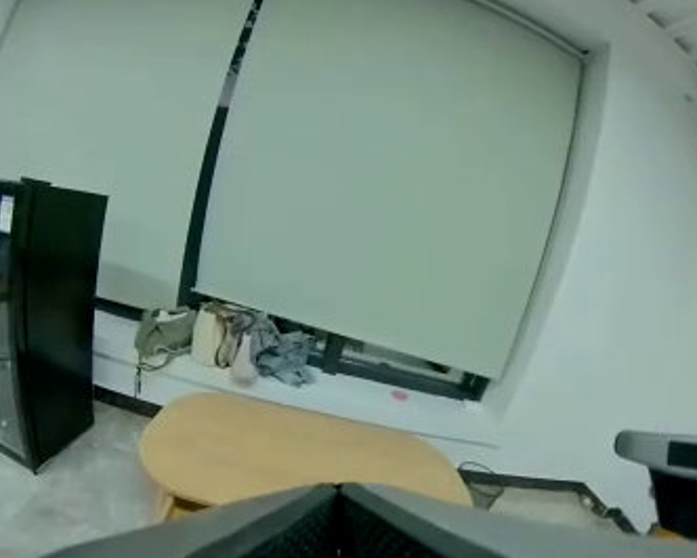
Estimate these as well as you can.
Find the coffee table. Give the pixel, then the depth in meters.
Answer:
(299, 452), 0.86 meters
